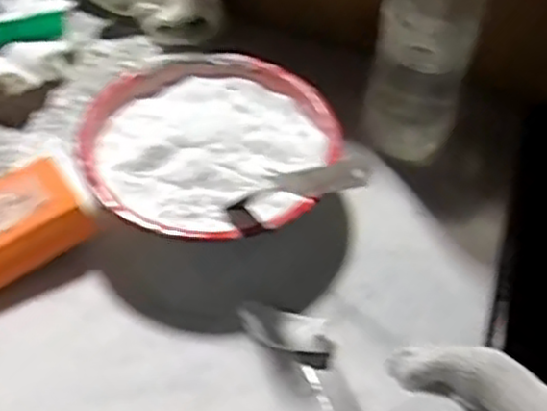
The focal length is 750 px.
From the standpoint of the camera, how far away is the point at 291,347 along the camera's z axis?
45.4 centimetres

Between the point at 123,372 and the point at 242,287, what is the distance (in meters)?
0.093

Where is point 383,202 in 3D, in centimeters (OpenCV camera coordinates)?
(7.9, -0.2, 52.8)

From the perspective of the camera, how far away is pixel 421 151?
22.07 inches

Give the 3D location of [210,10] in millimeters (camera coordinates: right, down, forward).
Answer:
(-53, -166, 638)

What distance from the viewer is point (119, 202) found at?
1.536ft

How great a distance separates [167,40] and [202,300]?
254mm

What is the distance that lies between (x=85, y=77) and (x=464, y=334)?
36.3 cm

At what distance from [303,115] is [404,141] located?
8.5 cm

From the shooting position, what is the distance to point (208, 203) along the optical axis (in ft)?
1.579

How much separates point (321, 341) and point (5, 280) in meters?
0.198

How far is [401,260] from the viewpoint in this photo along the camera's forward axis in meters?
0.506

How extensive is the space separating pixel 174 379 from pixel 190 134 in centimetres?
16.9

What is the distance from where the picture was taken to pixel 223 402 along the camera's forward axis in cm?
43.1

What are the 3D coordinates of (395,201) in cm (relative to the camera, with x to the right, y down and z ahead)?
(8.8, -0.3, 53.3)

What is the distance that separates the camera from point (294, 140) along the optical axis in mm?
520

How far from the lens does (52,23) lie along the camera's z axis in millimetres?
640

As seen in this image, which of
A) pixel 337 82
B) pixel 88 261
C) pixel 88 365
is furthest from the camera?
pixel 337 82

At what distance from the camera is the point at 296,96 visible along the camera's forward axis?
544 millimetres

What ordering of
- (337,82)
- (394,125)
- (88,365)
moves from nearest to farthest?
(88,365) → (394,125) → (337,82)

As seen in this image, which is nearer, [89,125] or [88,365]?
[88,365]

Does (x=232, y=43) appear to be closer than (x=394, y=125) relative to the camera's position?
No
